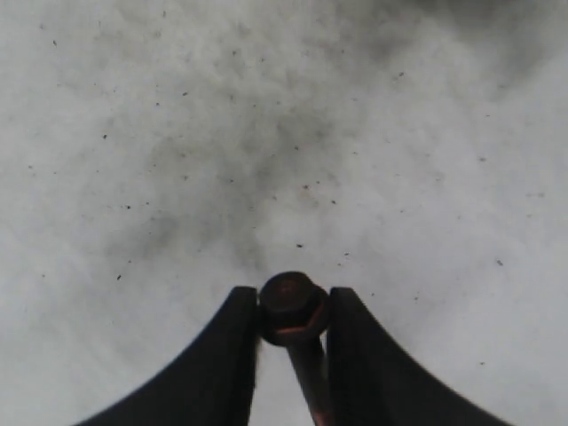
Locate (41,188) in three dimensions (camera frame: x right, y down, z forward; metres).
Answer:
(-0.093, -0.002, 0.169)

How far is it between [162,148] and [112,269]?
5.1 centimetres

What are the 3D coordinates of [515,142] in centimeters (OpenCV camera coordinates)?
(10.8, -2.4, 20.7)

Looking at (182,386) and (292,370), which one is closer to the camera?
(182,386)

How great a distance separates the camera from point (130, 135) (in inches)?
6.99

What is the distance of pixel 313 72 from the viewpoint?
0.195m

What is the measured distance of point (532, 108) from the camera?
0.693ft

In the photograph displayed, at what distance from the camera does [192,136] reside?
0.182 meters

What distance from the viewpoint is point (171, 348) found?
17.0 cm

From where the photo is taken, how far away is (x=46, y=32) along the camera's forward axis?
0.178 metres

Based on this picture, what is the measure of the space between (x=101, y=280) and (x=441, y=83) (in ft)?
0.557

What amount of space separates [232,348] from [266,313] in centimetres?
2.5

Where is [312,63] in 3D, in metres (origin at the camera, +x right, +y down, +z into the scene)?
(0.012, -0.058, 0.196)

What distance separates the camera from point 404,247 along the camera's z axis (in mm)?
191

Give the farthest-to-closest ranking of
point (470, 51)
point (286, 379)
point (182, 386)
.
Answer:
point (470, 51), point (286, 379), point (182, 386)

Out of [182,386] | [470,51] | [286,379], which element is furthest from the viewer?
[470,51]

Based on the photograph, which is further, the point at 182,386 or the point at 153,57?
the point at 153,57

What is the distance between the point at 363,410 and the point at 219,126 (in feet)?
0.440

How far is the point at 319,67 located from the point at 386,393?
0.154m

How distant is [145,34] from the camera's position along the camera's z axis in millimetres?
185

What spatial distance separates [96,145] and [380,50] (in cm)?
13.0

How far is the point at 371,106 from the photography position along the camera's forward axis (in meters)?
0.197
